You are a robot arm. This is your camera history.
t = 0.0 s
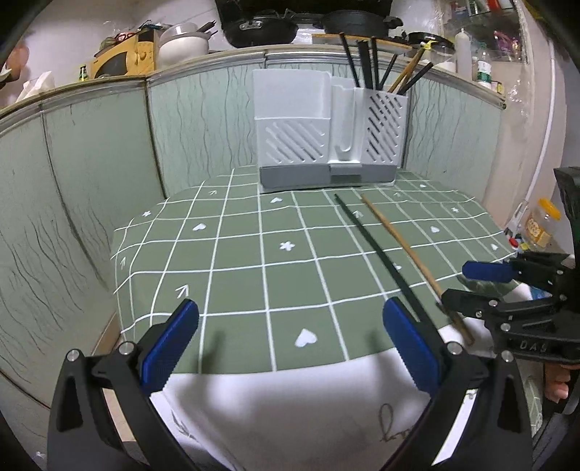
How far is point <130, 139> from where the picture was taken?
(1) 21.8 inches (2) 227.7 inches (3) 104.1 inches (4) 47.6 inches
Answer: 1
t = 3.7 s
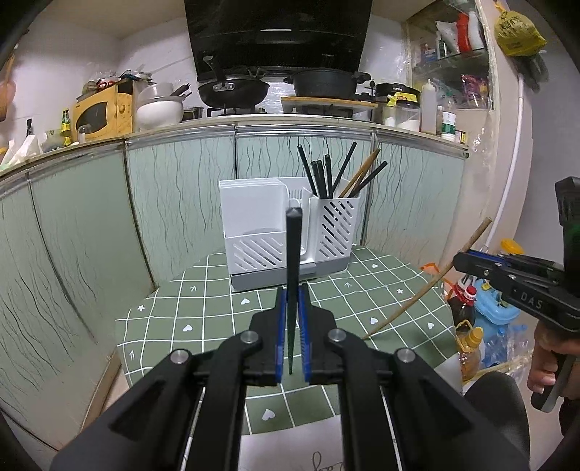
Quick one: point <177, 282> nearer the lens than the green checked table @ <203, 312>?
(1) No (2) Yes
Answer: 1
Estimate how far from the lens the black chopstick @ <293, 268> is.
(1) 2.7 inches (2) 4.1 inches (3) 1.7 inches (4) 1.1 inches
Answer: 2
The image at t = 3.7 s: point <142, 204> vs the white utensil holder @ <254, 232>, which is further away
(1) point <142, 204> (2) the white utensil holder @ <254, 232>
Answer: 1
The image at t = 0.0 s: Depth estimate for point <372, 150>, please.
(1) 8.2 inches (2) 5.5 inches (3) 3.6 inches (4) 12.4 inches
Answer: 4
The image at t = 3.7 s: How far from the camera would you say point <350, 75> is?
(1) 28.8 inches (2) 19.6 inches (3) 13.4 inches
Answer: 1
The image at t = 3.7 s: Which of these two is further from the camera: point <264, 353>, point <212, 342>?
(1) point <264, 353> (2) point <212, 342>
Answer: 2
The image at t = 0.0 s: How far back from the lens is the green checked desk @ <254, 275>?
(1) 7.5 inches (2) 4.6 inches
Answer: 1
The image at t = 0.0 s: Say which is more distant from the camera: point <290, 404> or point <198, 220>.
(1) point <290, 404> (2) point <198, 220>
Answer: 2
